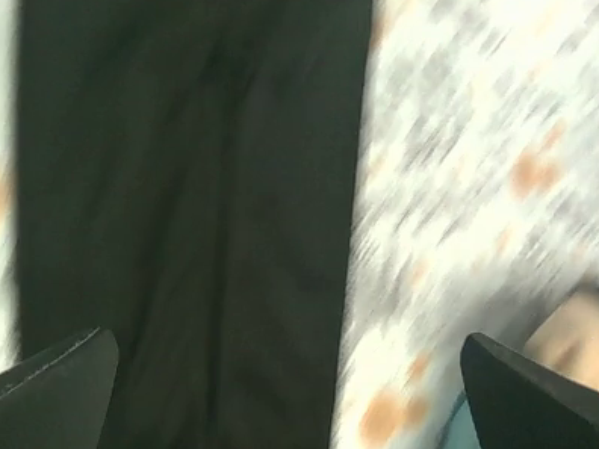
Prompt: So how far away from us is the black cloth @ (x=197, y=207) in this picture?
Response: 35.0 centimeters.

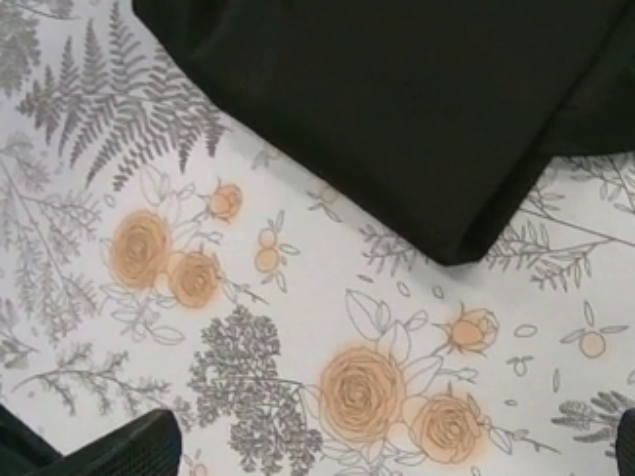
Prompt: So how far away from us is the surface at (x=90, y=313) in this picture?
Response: 40.7 centimeters.

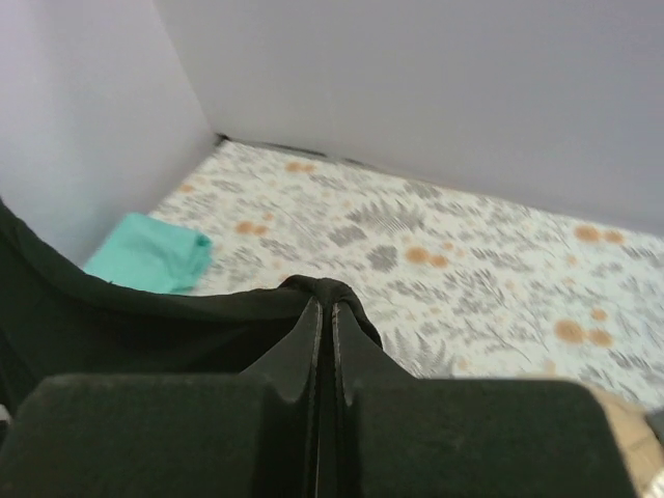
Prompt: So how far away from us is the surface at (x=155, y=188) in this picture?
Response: 97.9 centimeters.

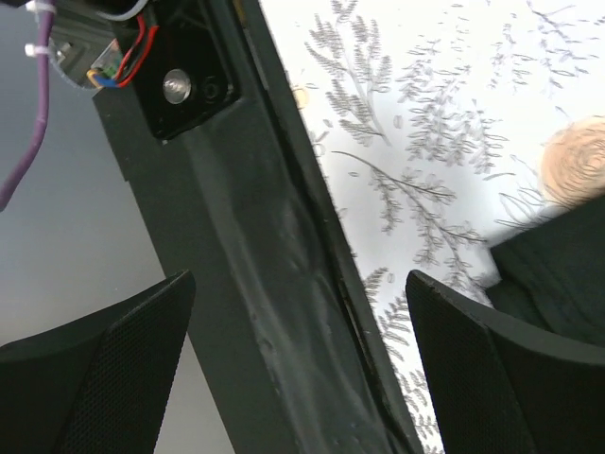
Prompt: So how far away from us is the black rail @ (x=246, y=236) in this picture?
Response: 23.0 centimeters.

